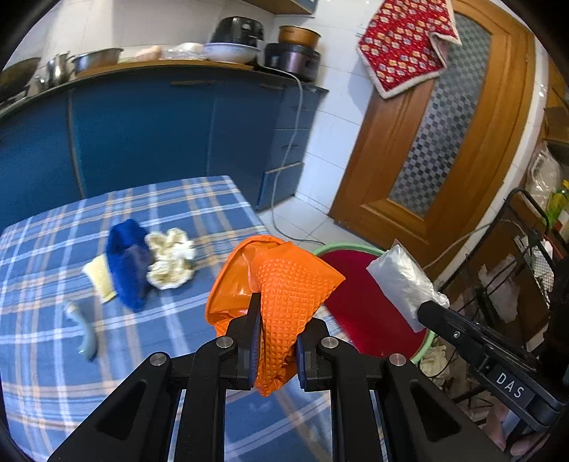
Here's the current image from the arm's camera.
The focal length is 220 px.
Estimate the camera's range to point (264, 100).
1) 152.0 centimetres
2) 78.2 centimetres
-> 2) 78.2 centimetres
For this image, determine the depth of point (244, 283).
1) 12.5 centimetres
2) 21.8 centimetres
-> 1) 12.5 centimetres
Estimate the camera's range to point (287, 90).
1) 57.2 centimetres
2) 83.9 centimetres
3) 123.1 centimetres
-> 2) 83.9 centimetres
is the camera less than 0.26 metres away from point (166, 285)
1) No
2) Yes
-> 2) Yes
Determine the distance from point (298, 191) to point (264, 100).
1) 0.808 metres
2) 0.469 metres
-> 1) 0.808 metres
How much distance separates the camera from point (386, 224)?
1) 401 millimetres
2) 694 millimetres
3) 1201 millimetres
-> 3) 1201 millimetres
